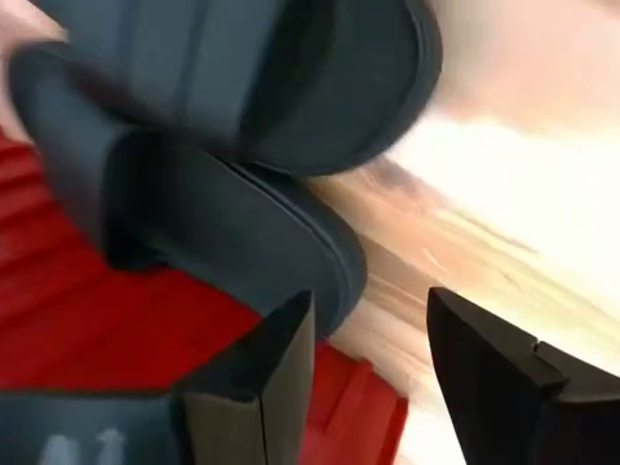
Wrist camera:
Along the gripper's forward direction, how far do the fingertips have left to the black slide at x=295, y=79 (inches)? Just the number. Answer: 3
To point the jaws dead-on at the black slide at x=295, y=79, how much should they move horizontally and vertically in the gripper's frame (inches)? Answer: 1 to the left / 2 up
